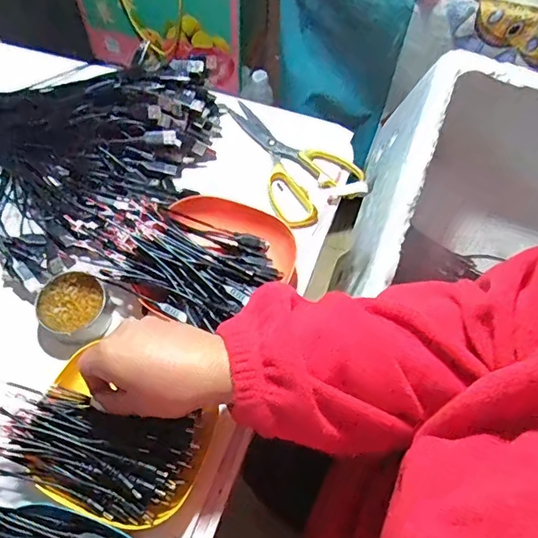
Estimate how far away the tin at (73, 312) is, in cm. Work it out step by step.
Opposite edges: (35, 311), (111, 312)
Physical size parallel to the image plane ≈ 7.0 cm
Size in pixels = √((111 − 35)² + (312 − 311)²) = 76 px
Focal length ≈ 490 px
Distance from the camera = focal length × physical size ÷ size in pixels = 490 × 7.0 ÷ 76 = 45.1 cm
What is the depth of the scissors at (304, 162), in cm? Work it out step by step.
Opposite edges: (239, 99), (305, 227)
Physical size parallel to the image plane ≈ 15.6 cm
Size in pixels = √((305 − 239)² + (227 − 99)²) = 144 px
Distance from the camera = focal length × physical size ÷ size in pixels = 490 × 15.6 ÷ 144 = 53.1 cm
